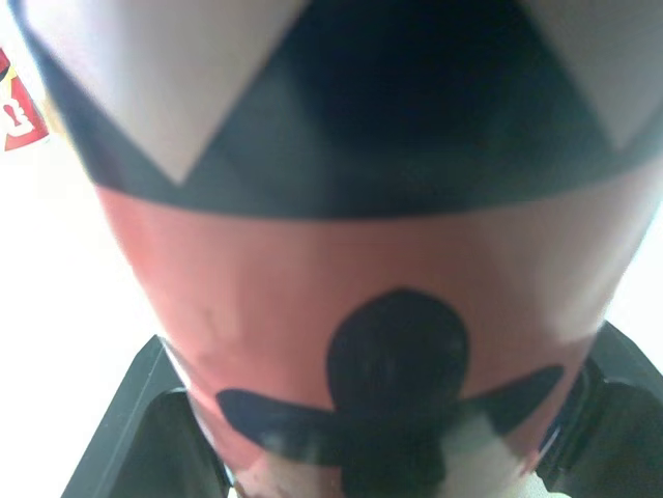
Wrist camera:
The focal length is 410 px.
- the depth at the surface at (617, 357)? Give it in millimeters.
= 62
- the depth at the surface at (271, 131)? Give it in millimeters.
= 44
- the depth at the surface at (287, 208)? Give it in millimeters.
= 48
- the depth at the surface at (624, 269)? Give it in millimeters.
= 64
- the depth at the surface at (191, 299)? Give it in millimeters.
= 60
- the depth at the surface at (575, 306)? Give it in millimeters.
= 62
